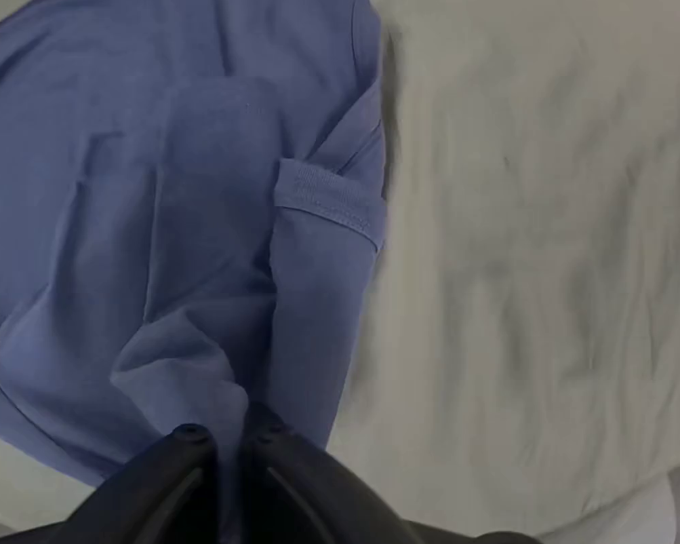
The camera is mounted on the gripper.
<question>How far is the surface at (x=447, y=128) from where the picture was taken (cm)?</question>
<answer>20.1 cm from the camera.</answer>
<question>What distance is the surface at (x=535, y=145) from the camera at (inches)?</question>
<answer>That's 7.8 in.</answer>
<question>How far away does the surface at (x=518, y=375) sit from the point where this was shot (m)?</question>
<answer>The surface at (x=518, y=375) sits about 0.166 m away.</answer>
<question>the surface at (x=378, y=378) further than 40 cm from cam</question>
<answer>no</answer>
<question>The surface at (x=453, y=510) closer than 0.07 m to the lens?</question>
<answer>no</answer>
